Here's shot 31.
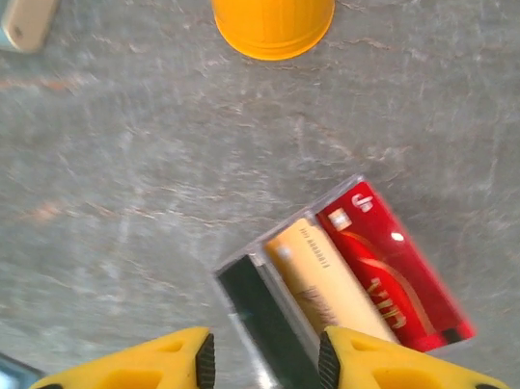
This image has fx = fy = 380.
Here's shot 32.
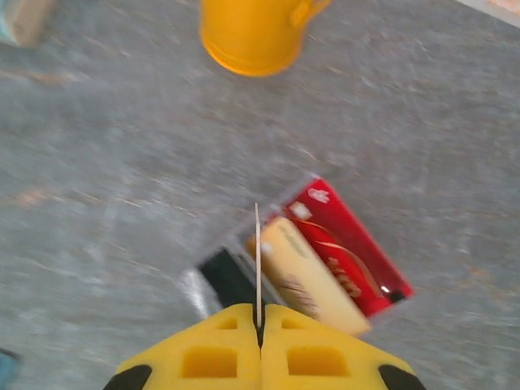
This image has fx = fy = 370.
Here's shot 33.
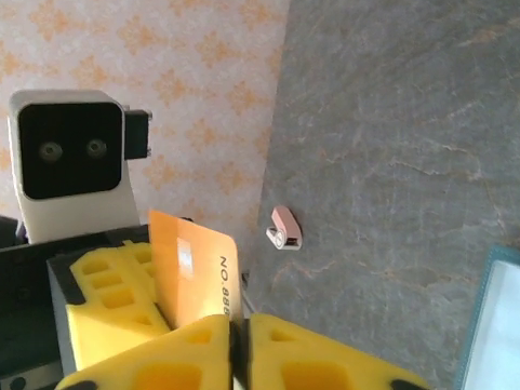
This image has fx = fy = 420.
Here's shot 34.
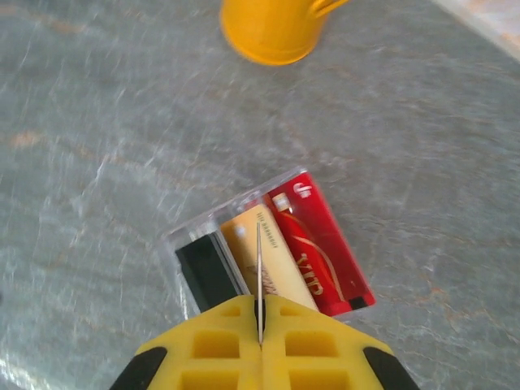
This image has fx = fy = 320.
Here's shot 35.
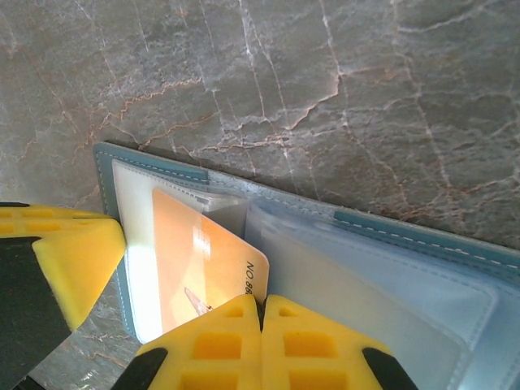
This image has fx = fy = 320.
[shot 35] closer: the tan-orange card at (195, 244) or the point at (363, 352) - The point at (363, 352)
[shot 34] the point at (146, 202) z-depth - 0.25 metres
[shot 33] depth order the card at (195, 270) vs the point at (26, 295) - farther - The point at (26, 295)
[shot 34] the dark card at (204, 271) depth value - 0.20 metres
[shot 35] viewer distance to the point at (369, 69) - 0.07 metres
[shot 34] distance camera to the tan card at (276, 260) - 0.20 metres
